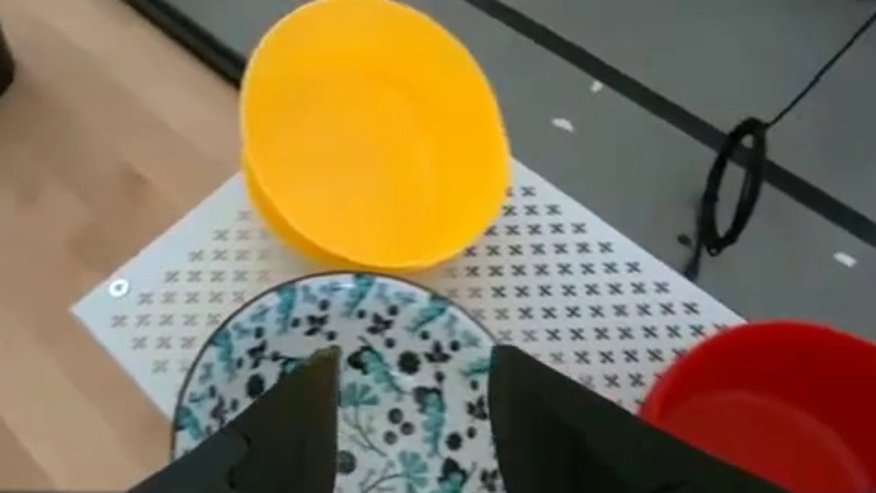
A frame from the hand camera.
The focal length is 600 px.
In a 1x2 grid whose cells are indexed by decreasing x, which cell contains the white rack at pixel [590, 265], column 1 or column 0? Column 0
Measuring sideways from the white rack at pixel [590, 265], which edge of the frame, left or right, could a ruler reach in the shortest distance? Right
